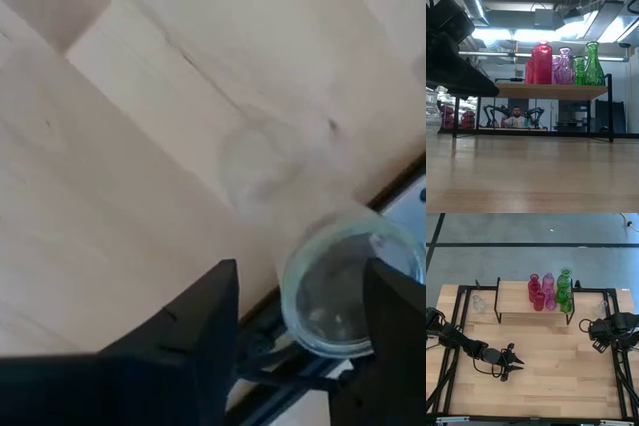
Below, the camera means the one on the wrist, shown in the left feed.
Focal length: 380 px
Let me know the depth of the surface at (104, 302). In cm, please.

About 26.3 centimeters.

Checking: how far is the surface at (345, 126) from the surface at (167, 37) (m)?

About 0.113 meters.

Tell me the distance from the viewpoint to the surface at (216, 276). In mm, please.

About 93 millimeters.

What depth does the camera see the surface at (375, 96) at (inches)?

About 8.7 inches.

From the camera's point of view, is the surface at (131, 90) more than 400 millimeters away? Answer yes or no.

No.

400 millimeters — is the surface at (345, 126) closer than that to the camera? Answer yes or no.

Yes.

